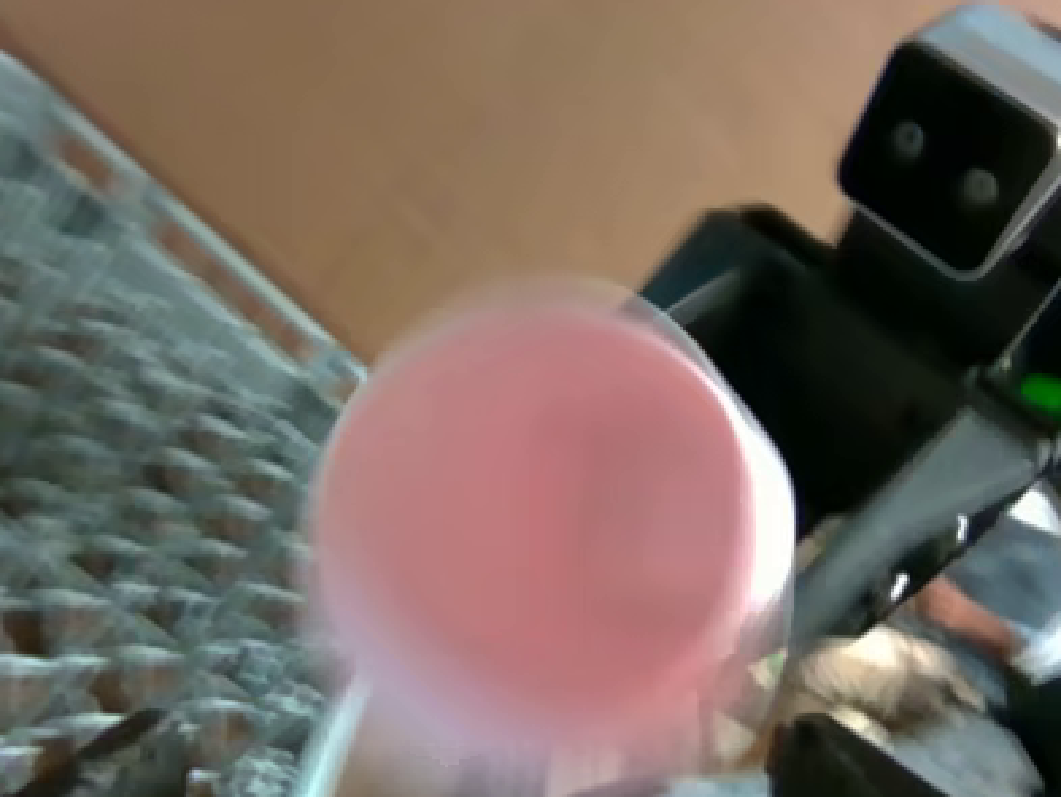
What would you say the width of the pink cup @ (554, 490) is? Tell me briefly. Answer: The pink cup @ (554, 490) is roughly 2.7 inches across.
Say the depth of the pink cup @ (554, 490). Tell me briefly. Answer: The pink cup @ (554, 490) sits 4.9 inches from the camera.
